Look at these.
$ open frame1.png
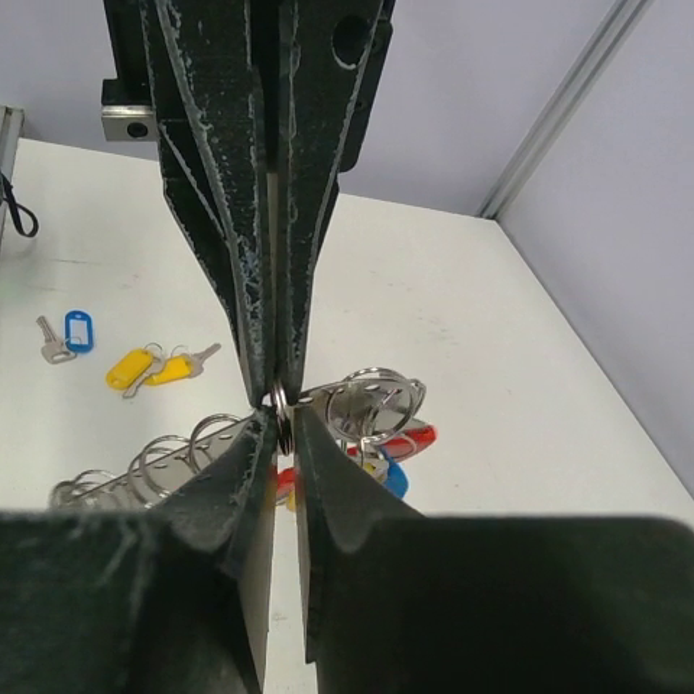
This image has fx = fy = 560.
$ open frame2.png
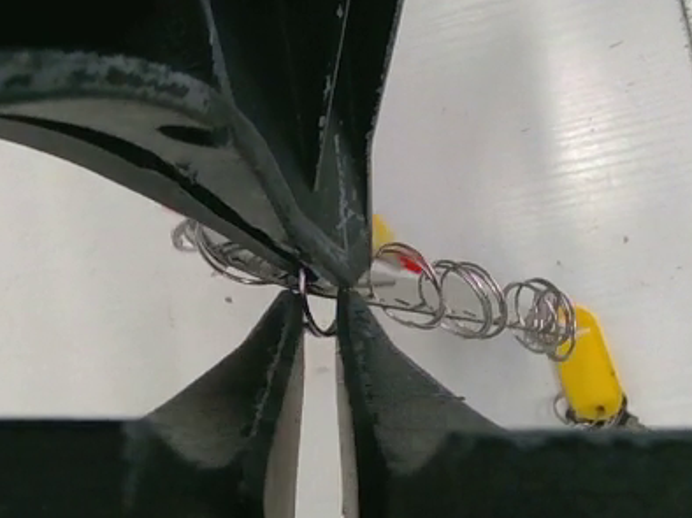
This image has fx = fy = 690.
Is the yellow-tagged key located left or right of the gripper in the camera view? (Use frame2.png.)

right

